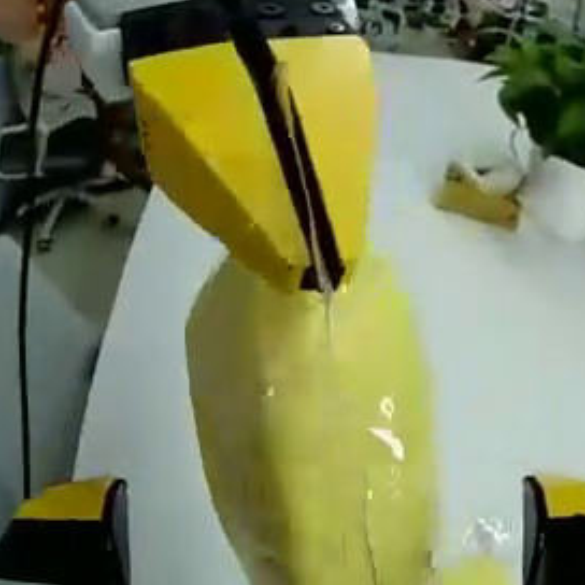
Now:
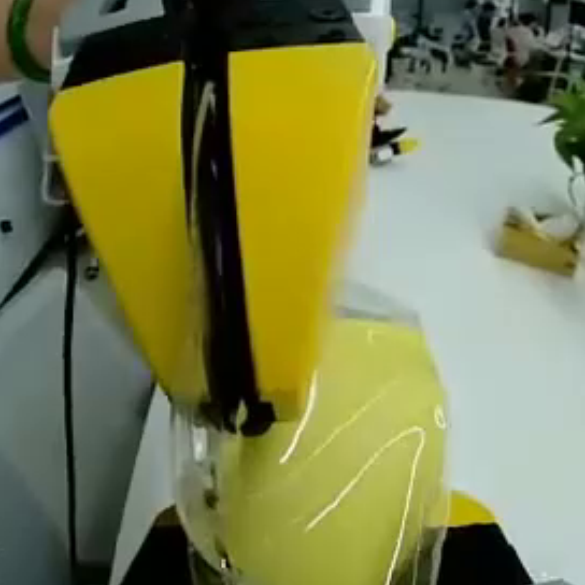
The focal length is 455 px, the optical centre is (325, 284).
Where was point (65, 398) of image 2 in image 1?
[14, 362]
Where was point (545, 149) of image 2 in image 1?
[488, 105]
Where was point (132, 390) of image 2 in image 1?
[79, 355]
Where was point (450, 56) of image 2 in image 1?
[402, 18]
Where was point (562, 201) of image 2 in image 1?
[504, 155]
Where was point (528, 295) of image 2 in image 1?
[469, 247]
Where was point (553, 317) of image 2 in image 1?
[495, 267]
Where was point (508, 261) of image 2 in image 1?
[450, 213]
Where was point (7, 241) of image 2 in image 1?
out of view
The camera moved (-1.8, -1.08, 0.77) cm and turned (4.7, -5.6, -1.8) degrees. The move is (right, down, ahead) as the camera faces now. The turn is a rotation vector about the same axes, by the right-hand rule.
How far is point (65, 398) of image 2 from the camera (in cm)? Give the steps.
Match in image 1: (14, 362)
Lens distortion: too large to triangulate
Depth by eye ≈ 35.0 cm
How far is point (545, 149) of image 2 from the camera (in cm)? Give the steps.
Match in image 1: (488, 105)
Lens distortion: too large to triangulate
Depth by eye ≈ 115.1 cm
